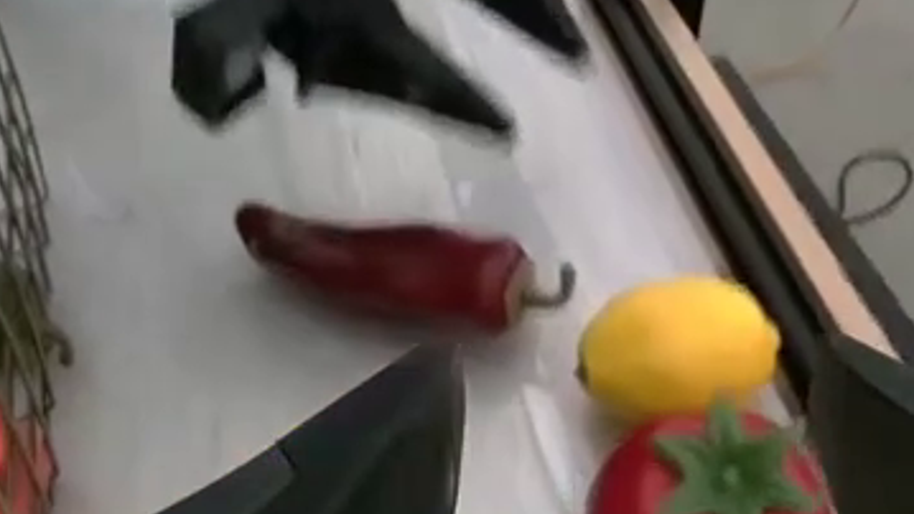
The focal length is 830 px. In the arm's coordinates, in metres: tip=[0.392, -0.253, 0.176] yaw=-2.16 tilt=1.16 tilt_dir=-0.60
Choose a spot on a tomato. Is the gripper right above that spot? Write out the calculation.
Tomato: at (709, 507)
Going straight down, the gripper lands: below the picture
Offset right in the picture ~ 0.032 m
Offset up in the picture ~ 0.038 m
Picture right, in the arm's axes = (cos(yaw), sin(yaw)) = (cos(-2.16), sin(-2.16)) = (-0.556, -0.831)
Picture up, in the arm's axes = (-sin(yaw), cos(yaw)) = (0.831, -0.556)
Move = offset right * picture right + offset up * picture up = 0.032 * (-0.556, -0.831) + 0.038 * (0.831, -0.556) = (0.014, -0.048) m
Target = tip + move = (0.392, -0.253) + (0.014, -0.048) = (0.406, -0.301) m
Distance to move = sqrt(0.014**2 + (-0.048)**2) = 0.050 m
Lined up (within 0.02 m)? 0.050 >= 0.02, so no
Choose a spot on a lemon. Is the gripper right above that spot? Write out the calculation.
Lemon: at (681, 342)
Going straight down, the gripper lands: below the picture
Offset right in the picture ~ 0.033 m
Offset up in the picture ~ 0.102 m
Picture right, in the arm's axes = (cos(yaw), sin(yaw)) = (cos(-2.16), sin(-2.16)) = (-0.556, -0.831)
Picture up, in the arm's axes = (-sin(yaw), cos(yaw)) = (0.831, -0.556)
Move = offset right * picture right + offset up * picture up = 0.033 * (-0.556, -0.831) + 0.102 * (0.831, -0.556) = (0.066, -0.084) m
Target = tip + move = (0.392, -0.253) + (0.066, -0.084) = (0.458, -0.337) m
Distance to move = sqrt(0.066**2 + (-0.084)**2) = 0.107 m
Lined up (within 0.02 m)? 0.107 >= 0.02, so no
